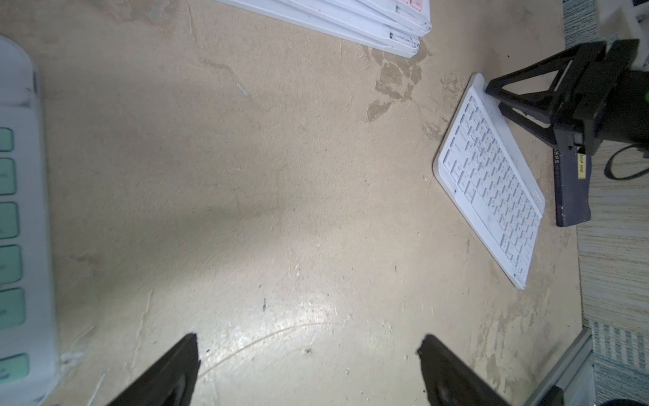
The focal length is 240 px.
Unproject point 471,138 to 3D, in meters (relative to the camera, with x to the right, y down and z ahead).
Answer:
(0.162, -0.067, 0.267)

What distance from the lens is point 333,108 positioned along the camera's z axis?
0.568 ft

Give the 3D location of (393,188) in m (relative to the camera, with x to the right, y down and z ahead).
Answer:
(0.060, -0.012, 0.210)

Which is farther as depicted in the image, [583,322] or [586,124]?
[583,322]

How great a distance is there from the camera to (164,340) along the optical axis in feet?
0.412

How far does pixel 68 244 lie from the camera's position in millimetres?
103

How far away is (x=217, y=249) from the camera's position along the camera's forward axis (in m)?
0.137

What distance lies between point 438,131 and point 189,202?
229 mm

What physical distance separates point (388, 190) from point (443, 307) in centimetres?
14.2

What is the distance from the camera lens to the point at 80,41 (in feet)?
0.332

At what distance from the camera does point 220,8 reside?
5.11 inches

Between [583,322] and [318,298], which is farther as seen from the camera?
[583,322]

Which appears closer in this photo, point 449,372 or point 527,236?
point 449,372

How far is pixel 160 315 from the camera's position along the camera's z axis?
0.124 metres

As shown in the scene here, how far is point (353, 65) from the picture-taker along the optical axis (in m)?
0.180

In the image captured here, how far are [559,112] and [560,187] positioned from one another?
229 mm

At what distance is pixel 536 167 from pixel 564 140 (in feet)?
0.396

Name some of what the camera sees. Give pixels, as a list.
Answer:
- mint keypad [7, 222]
